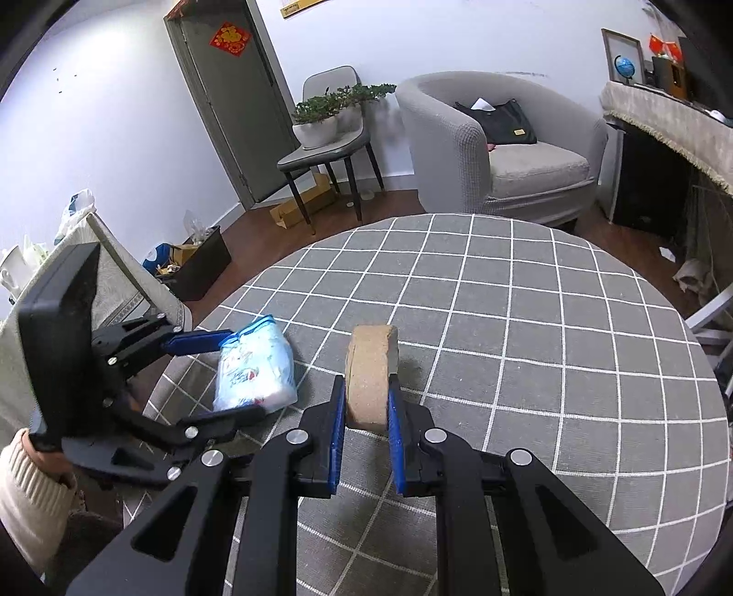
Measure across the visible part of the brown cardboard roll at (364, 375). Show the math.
Actual span ~ 1.8 cm
Edges: (345, 373), (388, 379)
Apparent span = sqrt((388 - 345)**2 + (379 - 373)**2) = 43 px
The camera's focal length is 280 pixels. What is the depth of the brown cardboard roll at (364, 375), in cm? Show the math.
Distance from the camera = focal length * actual span / apparent span = 280 * 1.8 / 43 = 11.7 cm
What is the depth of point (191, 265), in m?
1.28
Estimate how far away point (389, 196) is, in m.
1.54
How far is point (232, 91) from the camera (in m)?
1.61
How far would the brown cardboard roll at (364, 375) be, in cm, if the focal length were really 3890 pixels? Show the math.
Distance from the camera = focal length * actual span / apparent span = 3890 * 1.8 / 43 = 162.8 cm
